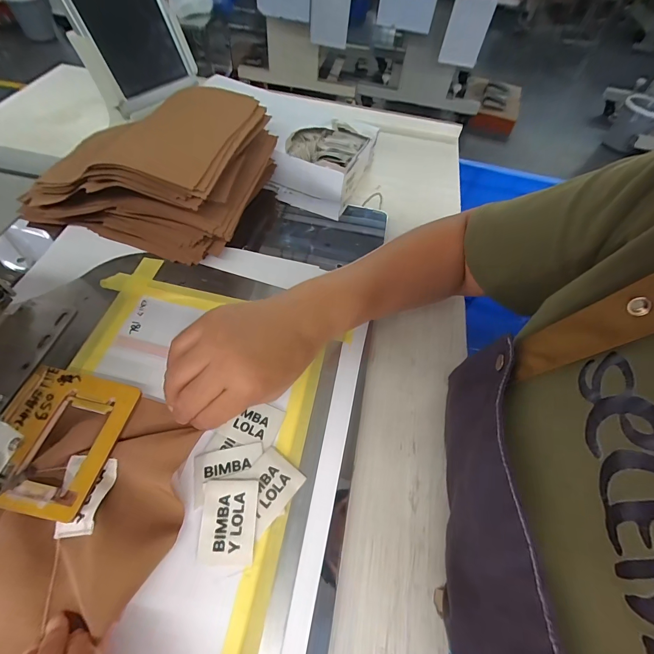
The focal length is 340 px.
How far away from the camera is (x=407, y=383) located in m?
0.366

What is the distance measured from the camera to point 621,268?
19.9cm

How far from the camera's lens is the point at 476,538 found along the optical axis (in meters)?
0.198

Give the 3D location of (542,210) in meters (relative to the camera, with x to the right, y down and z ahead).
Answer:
(0.176, -0.095, 0.276)

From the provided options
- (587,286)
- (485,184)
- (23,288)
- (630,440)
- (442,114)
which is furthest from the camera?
(442,114)

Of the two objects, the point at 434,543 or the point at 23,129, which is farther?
the point at 23,129

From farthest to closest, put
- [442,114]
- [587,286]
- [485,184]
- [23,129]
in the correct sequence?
1. [442,114]
2. [485,184]
3. [23,129]
4. [587,286]

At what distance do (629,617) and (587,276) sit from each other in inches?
6.86

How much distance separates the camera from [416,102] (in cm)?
241.0

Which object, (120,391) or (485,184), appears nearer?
(120,391)

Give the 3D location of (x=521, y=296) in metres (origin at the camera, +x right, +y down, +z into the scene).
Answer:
(0.179, -0.028, 0.310)

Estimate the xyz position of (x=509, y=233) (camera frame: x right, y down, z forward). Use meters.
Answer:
(0.163, -0.084, 0.302)

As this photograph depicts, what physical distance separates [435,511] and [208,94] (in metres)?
0.537

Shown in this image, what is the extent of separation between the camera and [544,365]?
8.38 inches

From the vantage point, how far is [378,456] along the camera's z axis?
12.77 inches

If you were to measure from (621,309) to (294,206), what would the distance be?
447 millimetres

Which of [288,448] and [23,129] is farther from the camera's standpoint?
[23,129]

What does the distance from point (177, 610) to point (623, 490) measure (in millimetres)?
282

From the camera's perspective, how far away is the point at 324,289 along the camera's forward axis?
28.9 cm

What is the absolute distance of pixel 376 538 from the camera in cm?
28.7

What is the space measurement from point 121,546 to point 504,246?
0.382 m

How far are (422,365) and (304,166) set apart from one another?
32.0cm

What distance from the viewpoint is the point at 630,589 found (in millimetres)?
146
